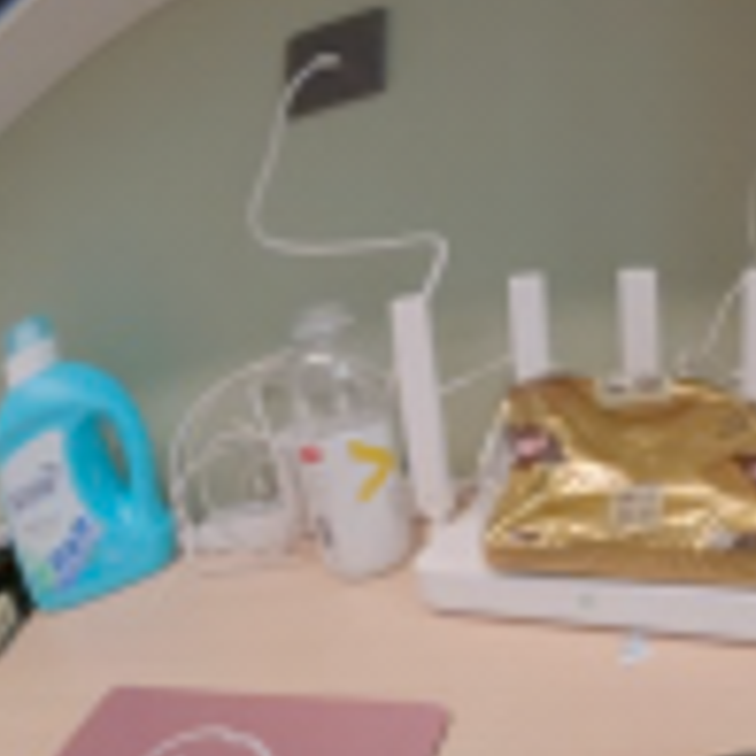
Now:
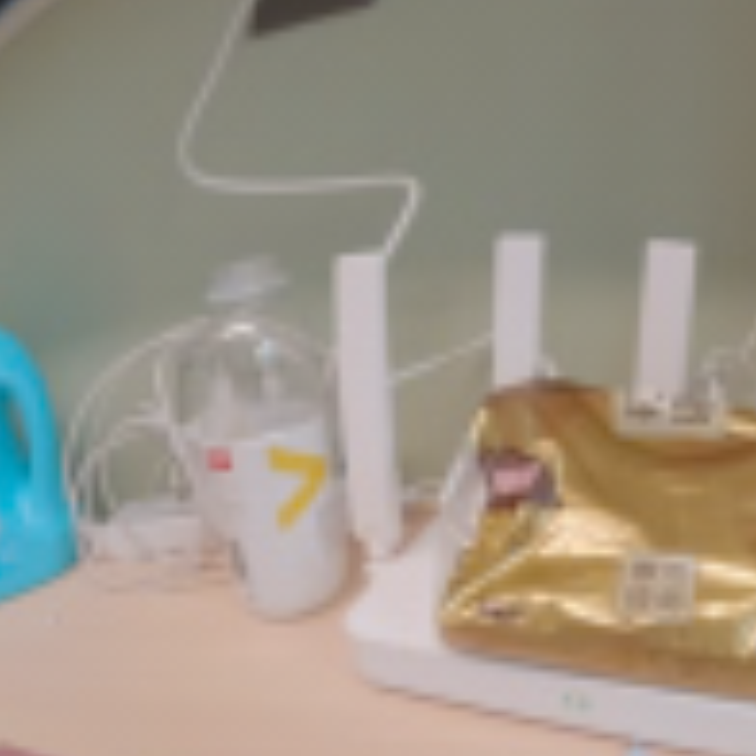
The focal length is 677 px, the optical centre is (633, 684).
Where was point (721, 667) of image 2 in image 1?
[686, 561]
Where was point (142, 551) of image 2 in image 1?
[237, 543]
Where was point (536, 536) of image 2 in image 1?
[549, 482]
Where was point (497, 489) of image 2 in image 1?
[519, 453]
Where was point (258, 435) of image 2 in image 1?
[338, 434]
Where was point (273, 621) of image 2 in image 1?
[354, 581]
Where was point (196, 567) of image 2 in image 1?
[285, 550]
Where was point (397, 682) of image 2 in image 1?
[454, 606]
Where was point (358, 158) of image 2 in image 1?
[393, 220]
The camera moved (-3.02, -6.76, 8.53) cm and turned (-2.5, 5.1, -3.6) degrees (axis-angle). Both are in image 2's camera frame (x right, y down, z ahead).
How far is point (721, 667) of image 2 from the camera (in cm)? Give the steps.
In image 1: (686, 561)
Lens distortion: small
Corrected for the turn = (686, 561) rotated by (2.5, -5.1, 3.6) degrees = (634, 532)
Disparity in y = 532 - 667 = -135 px
Pixels from centre = 532 - 684 = -152 px
Depth = (focal length * move down - pixels from centre * move ahead) / disparity = (677 * (-6.76) - (-152) * 8.53) / (-135) = (-4576.52 - (-1296.56)) / (-135) = -3279.96 / (-135) = 24.3 cm
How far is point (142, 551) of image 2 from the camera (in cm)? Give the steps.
In image 1: (237, 543)
Lens distortion: too large to triangulate
Estimated depth ≈ 36.1 cm
